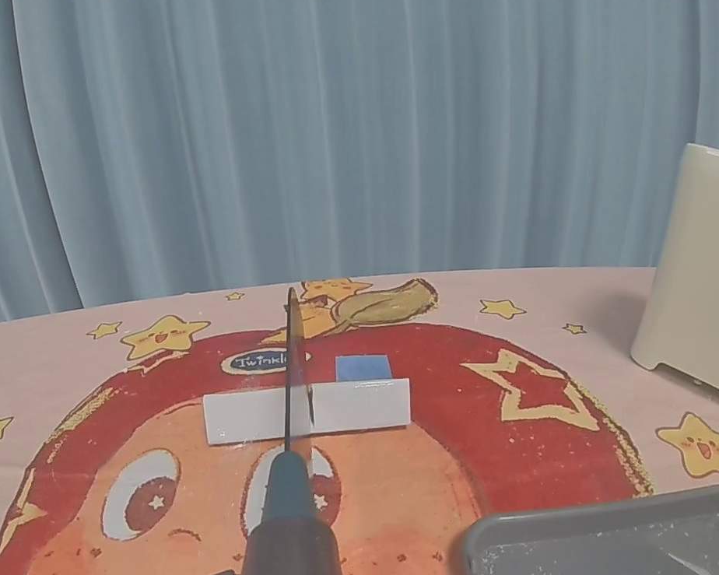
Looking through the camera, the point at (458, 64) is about 33 inches away.
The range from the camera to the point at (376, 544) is 6 inches.
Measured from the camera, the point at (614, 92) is 34 inches away.
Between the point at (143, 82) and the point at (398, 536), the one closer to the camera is the point at (398, 536).
